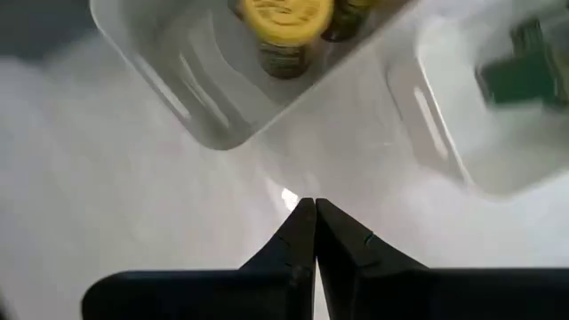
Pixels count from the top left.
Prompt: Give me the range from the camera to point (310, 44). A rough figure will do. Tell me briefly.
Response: Relative to the camera, point (310, 44) sits at a depth of 0.18 m.

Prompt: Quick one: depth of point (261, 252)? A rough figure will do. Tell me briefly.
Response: In this image, the depth of point (261, 252) is roughly 0.07 m.

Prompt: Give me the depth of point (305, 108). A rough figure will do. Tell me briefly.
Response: In camera coordinates, point (305, 108) has a depth of 0.27 m.

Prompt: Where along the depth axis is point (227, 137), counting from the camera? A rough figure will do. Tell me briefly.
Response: Measured from the camera, point (227, 137) is 0.26 m away.

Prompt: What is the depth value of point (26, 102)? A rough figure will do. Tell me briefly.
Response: The camera is separated from point (26, 102) by 0.26 m.

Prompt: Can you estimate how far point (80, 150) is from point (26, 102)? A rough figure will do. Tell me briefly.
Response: A straight line from point (26, 102) to point (80, 150) would be 0.06 m long.

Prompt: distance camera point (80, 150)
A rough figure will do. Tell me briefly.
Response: The z-distance from the camera to point (80, 150) is 0.26 m.

